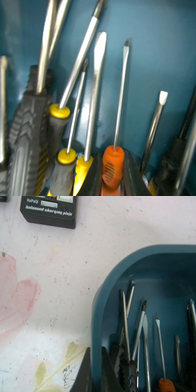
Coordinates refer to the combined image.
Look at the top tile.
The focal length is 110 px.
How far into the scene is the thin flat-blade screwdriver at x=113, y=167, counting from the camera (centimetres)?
7.6
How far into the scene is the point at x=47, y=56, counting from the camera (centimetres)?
7.6
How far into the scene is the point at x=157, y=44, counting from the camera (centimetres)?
7.0
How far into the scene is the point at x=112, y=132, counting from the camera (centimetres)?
9.4
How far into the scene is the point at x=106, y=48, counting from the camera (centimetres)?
7.8
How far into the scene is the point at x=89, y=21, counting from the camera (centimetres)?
7.5
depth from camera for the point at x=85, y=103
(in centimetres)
9.0
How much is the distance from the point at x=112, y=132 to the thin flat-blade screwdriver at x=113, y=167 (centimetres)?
2.6
